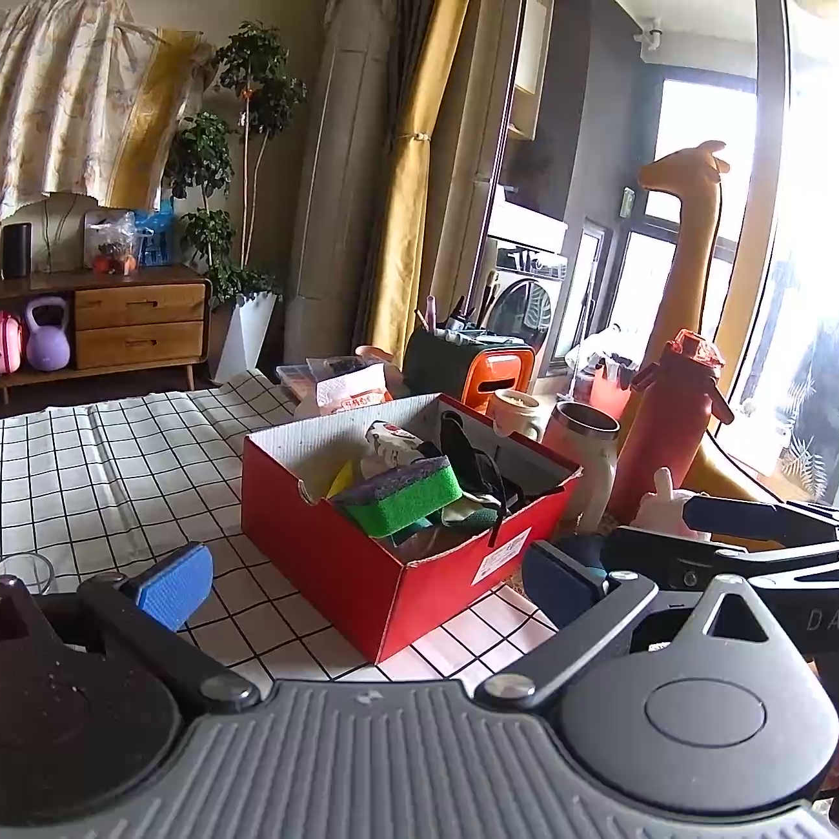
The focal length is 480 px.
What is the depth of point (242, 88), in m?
1.399
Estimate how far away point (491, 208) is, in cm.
163.0
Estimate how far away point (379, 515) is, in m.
0.294
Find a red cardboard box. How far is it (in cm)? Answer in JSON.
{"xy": [381, 601], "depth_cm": 31.0}
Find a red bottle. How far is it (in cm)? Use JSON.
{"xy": [683, 394], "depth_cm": 49.1}
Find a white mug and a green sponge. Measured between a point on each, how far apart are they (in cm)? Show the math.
White mug: pixel (514, 412), depth ≈ 65.4 cm
Green sponge: pixel (399, 496), depth ≈ 29.7 cm
Offset across the image ≈ 19.6 cm
Depth offset = 65.4 − 29.7 = 35.7 cm
Total distance = √(offset across the image² + depth offset²) = √(19.6² + 35.7²) = 40.7 cm
